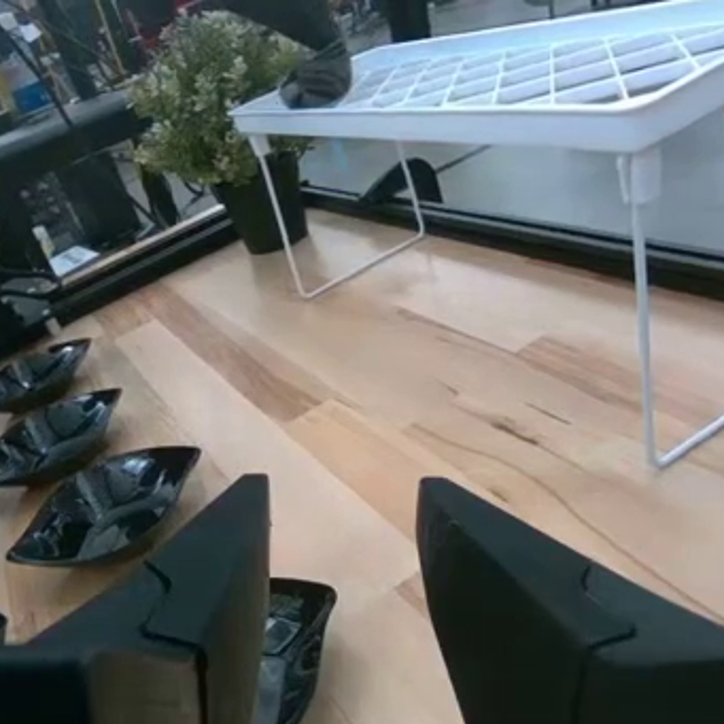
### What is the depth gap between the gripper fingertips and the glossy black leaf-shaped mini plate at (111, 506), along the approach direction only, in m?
~0.22 m

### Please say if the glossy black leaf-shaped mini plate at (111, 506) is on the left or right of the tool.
left

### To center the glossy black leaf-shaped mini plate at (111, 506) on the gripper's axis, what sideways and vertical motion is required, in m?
left by 0.10 m, down by 0.13 m

